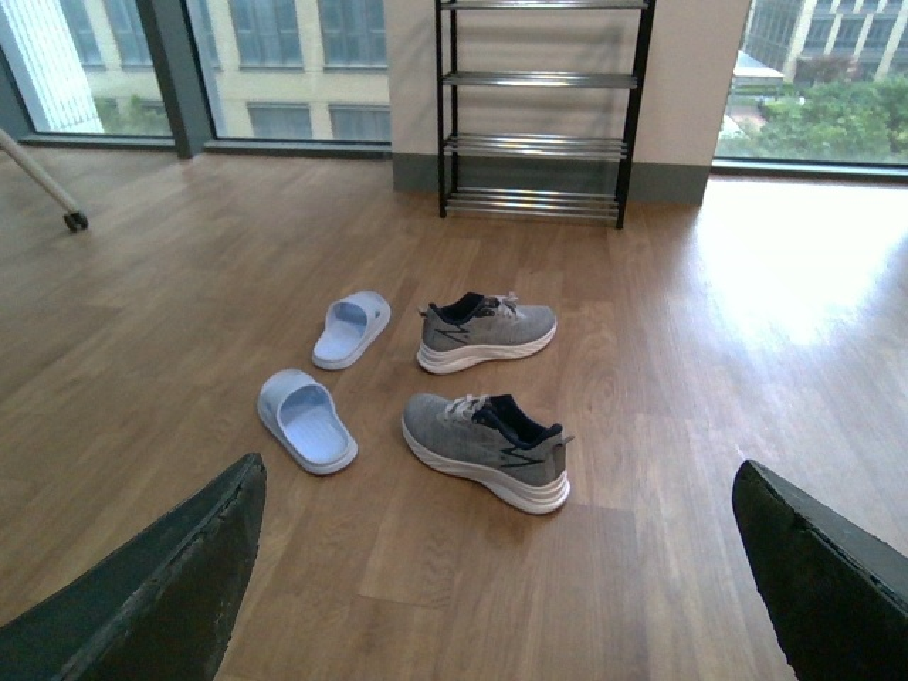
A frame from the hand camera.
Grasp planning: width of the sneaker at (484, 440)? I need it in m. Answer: 0.119 meters
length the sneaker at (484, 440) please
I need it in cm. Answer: 25.1 centimeters
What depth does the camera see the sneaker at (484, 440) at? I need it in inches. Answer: 29.6 inches
